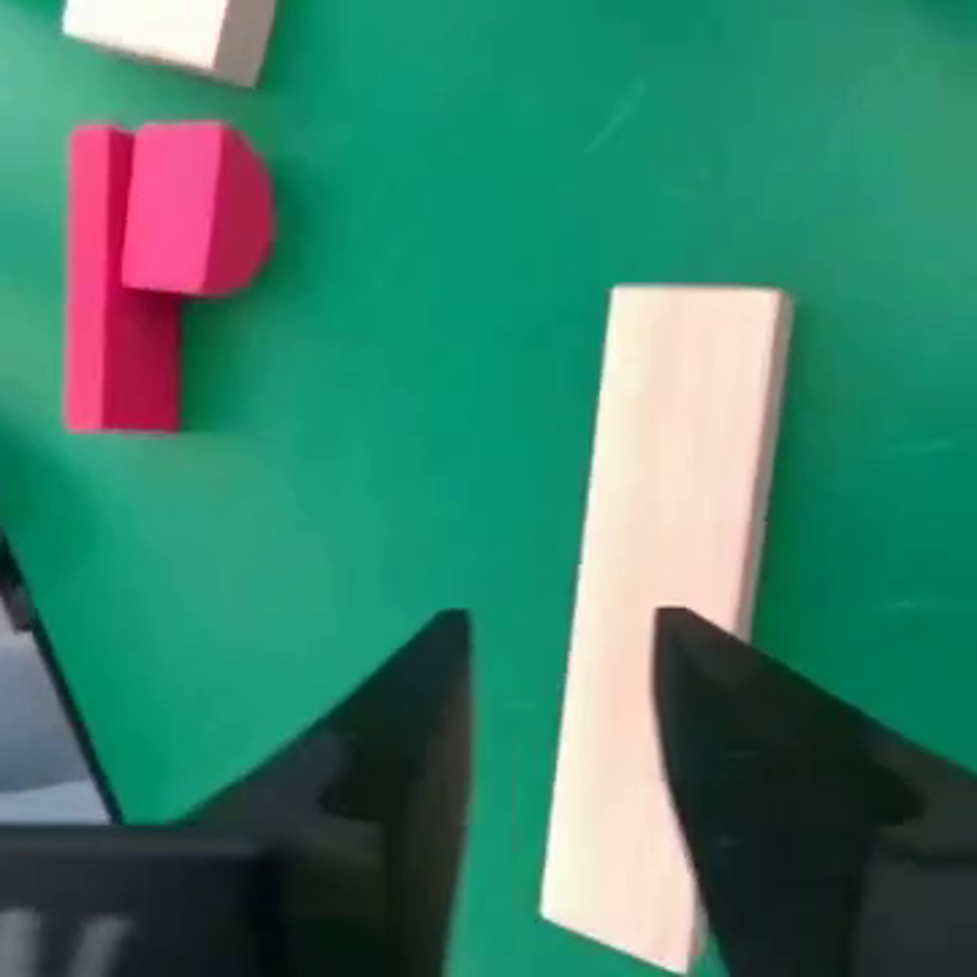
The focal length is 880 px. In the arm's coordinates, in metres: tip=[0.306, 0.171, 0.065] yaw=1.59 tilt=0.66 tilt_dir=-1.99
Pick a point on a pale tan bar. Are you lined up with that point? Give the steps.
Pale tan bar: pixel (687, 516)
Spot straight below the gripper: (721, 574)
Offset right in the image ~ -0.007 m
Offset up in the image ~ 0.009 m
Image right, in the arm's axes = (cos(yaw), sin(yaw)) = (cos(1.59), sin(1.59)) = (-0.019, 1.000)
Image up, in the arm's axes = (-sin(yaw), cos(yaw)) = (-1.000, -0.019)
Move = offset right * image right + offset up * image up = -0.007 * (-0.019, 1.000) + 0.009 * (-1.000, -0.019) = (-0.009, -0.007) m
Goal = tip + move = (0.306, 0.171) + (-0.009, -0.007) = (0.297, 0.164) m
Distance to move = sqrt((-0.009)**2 + (-0.007)**2) = 0.011 m
Lined up (within 0.02 m)? 0.011 < 0.02, so yes
